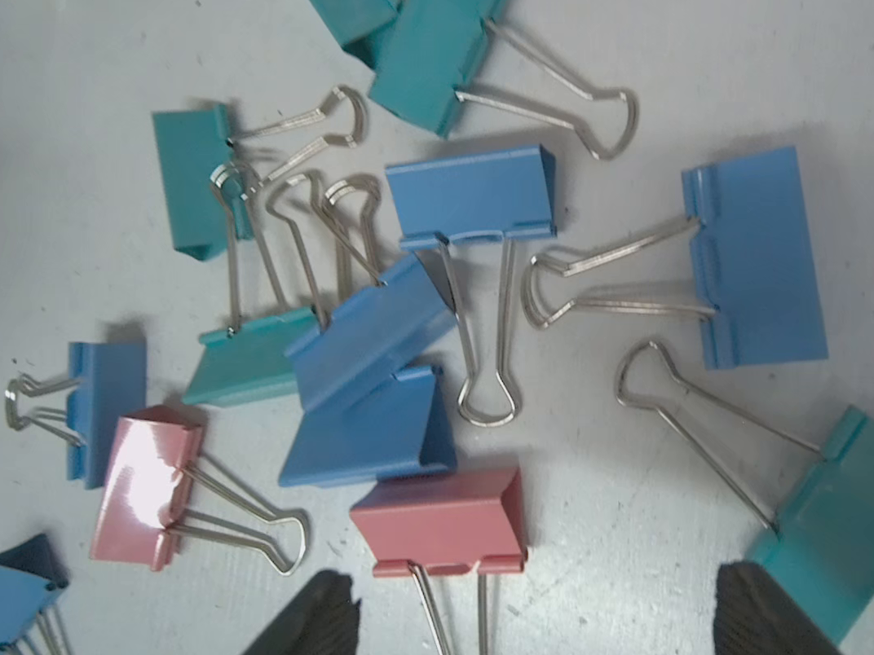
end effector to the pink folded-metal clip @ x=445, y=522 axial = 46 mm
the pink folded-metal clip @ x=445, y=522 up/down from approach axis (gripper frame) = down: 39 mm
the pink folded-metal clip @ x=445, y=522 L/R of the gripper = left
